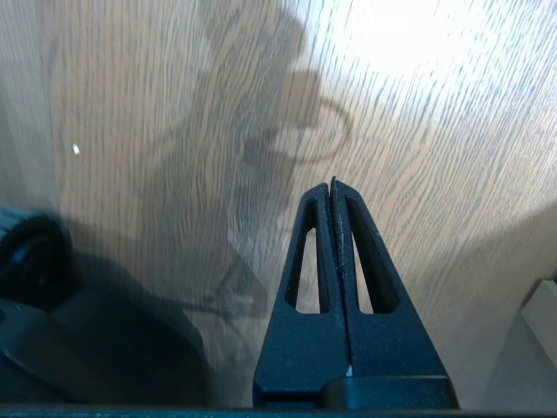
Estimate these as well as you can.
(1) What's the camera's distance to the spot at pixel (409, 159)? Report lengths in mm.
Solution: 406 millimetres.
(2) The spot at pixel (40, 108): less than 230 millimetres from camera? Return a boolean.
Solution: False
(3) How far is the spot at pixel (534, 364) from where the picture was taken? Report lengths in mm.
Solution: 519 millimetres.
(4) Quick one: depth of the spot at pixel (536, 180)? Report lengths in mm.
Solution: 400 millimetres.
